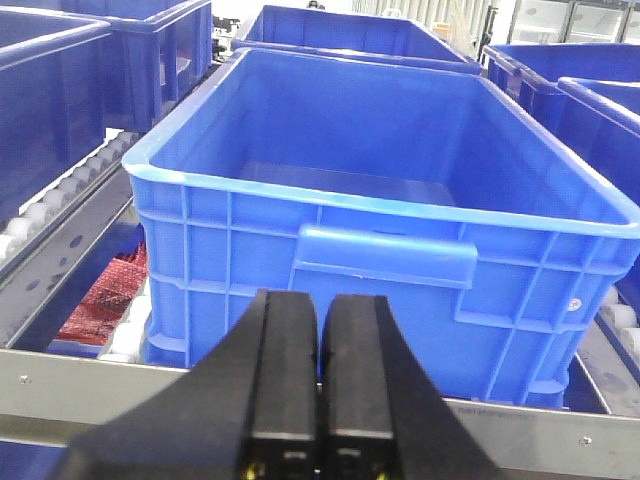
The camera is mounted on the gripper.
> Work out how far the point at [306, 348] is from the camera's viewpoint. Give it in cm. Return JSON.
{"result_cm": 9.6}
> Depth to the point at [585, 234], please. Give it in cm. Return JSON.
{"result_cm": 28.1}
> Camera-to-point at [78, 188] range in cm? Return JSON.
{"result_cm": 60.1}
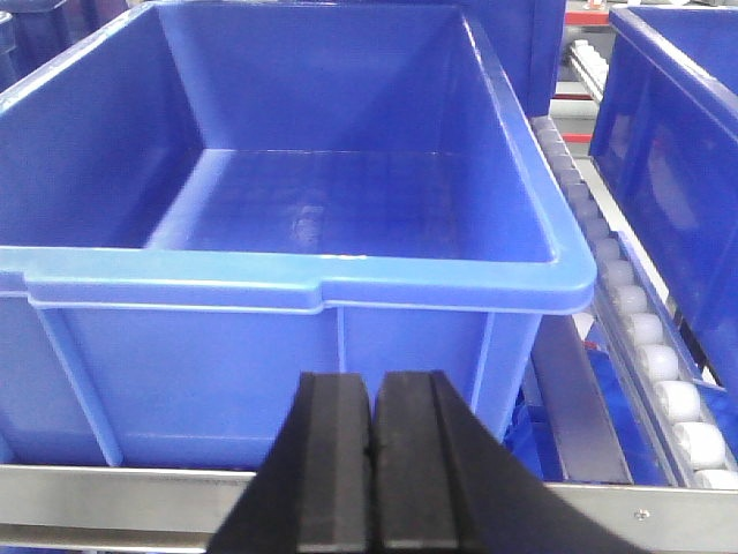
> Work out how far the point at [542, 503] is from the camera's viewpoint. Give it in cm. Return JSON.
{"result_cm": 7.2}
> Depth to the point at [554, 25], please. Give it in cm. Return JSON.
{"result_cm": 65.6}
> Camera-to-point at [245, 267] range in cm? Return JSON.
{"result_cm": 24.2}
